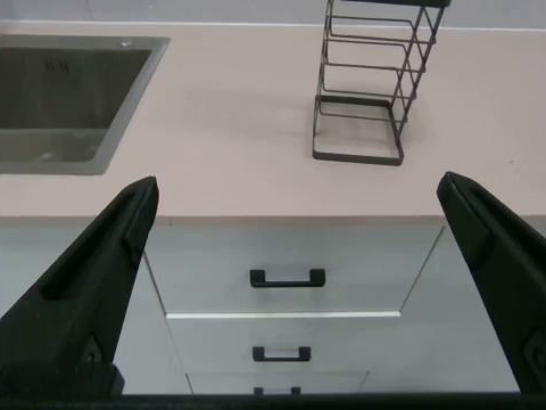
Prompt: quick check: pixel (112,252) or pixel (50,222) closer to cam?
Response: pixel (112,252)

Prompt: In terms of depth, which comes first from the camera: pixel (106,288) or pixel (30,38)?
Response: pixel (106,288)

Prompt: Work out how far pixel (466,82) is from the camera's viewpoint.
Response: ~24.6 inches

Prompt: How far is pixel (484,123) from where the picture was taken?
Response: ~20.8 inches

